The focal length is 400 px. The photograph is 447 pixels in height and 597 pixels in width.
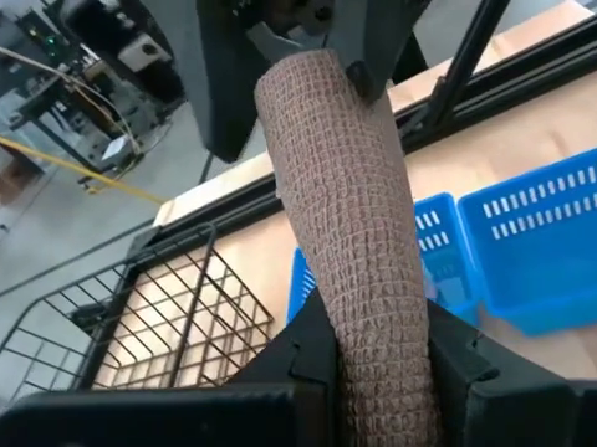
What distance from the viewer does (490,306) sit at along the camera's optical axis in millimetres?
245

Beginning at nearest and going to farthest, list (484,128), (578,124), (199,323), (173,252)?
1. (578,124)
2. (484,128)
3. (199,323)
4. (173,252)

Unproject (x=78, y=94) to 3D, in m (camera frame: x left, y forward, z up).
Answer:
(2.176, 4.170, 1.282)

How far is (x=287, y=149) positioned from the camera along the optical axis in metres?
0.096

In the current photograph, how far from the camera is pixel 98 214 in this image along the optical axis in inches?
141.85

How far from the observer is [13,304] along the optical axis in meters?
3.147

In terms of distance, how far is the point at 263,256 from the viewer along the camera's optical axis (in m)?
0.512

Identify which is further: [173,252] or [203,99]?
[173,252]

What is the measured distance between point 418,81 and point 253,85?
0.506 meters

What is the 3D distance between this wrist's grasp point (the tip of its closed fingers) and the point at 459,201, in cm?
23.4

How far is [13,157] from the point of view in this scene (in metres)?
4.972

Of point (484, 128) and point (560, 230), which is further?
point (484, 128)

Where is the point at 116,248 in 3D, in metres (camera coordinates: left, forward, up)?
(1.272, 2.921, -0.179)

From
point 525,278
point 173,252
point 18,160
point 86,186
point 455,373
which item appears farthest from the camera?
point 18,160

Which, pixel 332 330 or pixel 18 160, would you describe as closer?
pixel 332 330

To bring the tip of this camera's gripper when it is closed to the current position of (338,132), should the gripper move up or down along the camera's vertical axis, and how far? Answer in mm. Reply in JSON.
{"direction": "up", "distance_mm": 41}

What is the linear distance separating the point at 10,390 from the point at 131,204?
1491 mm

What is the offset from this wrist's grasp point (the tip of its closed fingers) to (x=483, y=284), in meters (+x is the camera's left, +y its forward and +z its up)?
(-0.103, 0.146, -0.020)

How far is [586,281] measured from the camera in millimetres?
272

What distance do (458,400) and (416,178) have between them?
0.412 m

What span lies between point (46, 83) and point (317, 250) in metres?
4.795

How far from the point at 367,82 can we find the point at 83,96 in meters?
4.789

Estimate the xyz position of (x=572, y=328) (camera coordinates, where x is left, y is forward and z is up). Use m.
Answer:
(-0.187, 0.259, -0.072)

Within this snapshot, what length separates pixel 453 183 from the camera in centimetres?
41.2

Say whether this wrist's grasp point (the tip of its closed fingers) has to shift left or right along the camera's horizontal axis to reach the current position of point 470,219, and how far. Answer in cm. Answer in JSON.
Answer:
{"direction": "right", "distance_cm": 12.1}

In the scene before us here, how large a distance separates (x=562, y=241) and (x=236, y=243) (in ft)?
1.289

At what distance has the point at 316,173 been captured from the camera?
0.089 meters
